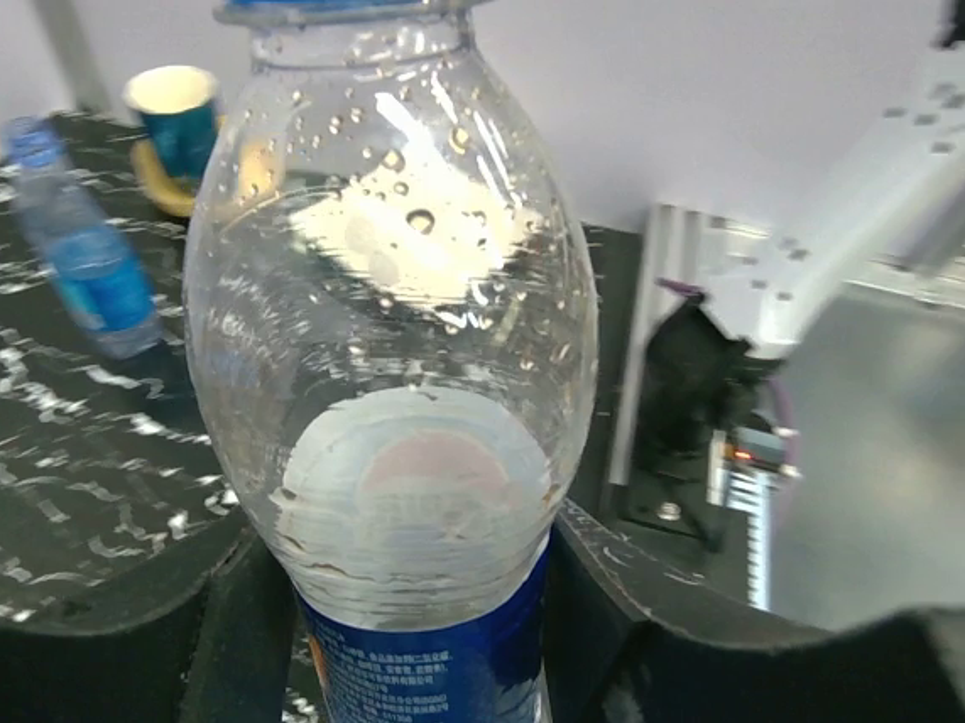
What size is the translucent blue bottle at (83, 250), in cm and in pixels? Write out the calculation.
Physical span: about 21.3 cm
Opposite edges: (13, 126), (141, 351)
Apparent span = sqrt((141 - 13)^2 + (351 - 126)^2) = 259 px
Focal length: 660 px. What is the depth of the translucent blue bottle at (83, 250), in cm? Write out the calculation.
Distance = focal length * physical span / apparent span = 660 * 21.3 / 259 = 54.3 cm
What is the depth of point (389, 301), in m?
0.076
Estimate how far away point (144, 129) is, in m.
0.652
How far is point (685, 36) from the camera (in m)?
0.620
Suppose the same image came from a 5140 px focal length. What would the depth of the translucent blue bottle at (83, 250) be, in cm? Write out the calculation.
Distance = focal length * physical span / apparent span = 5140 * 21.3 / 259 = 422.7 cm
